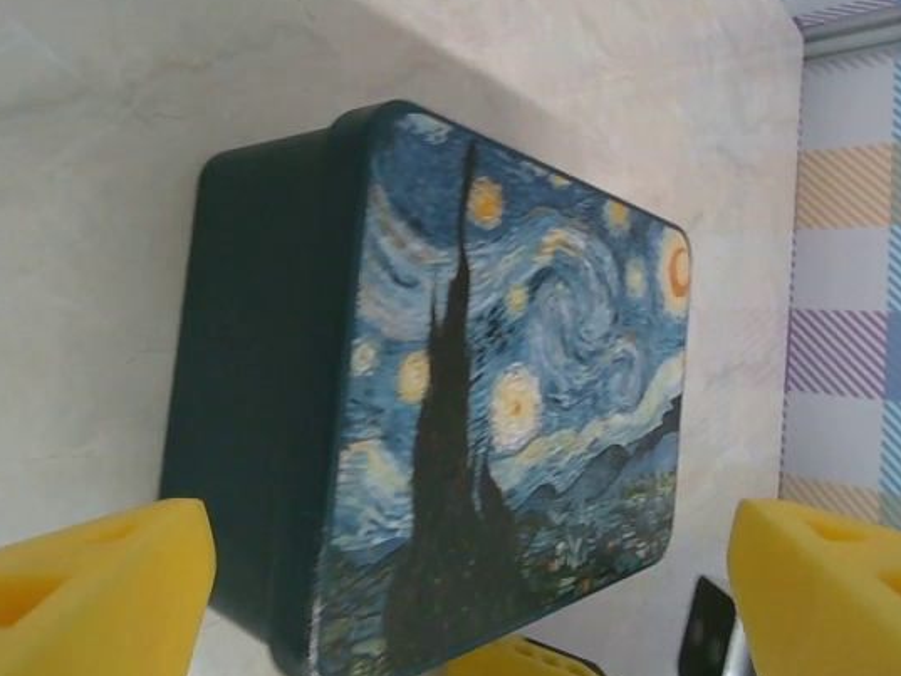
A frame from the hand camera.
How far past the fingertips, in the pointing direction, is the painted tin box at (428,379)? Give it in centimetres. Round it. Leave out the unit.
6
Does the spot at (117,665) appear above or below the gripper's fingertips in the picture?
below
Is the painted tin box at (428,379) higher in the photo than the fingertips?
yes
